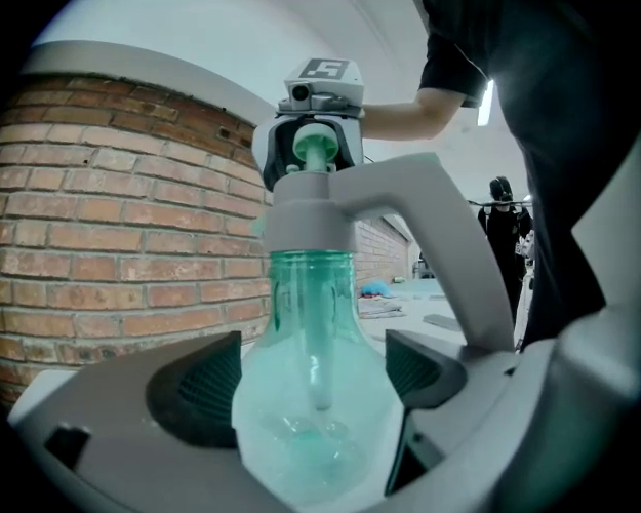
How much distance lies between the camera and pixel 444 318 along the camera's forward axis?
0.44m

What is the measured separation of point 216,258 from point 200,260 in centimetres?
4.1

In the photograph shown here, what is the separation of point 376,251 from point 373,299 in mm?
562

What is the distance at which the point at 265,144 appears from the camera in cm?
12.5

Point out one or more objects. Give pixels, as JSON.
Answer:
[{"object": "translucent green spray bottle", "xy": [319, 405]}]

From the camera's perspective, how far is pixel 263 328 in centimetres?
42.9

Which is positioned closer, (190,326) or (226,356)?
(226,356)

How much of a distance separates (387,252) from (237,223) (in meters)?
1.50

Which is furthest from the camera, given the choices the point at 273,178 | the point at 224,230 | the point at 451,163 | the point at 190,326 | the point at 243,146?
the point at 451,163

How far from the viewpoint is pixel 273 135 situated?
5.04 inches

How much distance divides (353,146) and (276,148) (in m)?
0.07

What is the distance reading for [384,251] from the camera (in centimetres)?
146.1

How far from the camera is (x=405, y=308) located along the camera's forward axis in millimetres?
656

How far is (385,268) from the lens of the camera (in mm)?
1458

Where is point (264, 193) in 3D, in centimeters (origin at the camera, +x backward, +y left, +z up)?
(-47.1, 18.5, 20.8)

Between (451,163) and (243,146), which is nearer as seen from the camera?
(243,146)

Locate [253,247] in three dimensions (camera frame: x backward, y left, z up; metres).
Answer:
(-0.434, 0.196, 0.026)

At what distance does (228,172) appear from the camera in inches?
14.78
